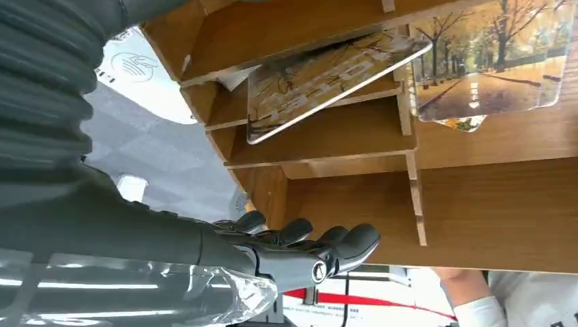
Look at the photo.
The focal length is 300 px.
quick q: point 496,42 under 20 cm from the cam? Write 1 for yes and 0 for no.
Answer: 1
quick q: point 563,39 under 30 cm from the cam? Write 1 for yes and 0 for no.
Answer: 1
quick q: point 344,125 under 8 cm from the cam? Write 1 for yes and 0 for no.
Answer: 0
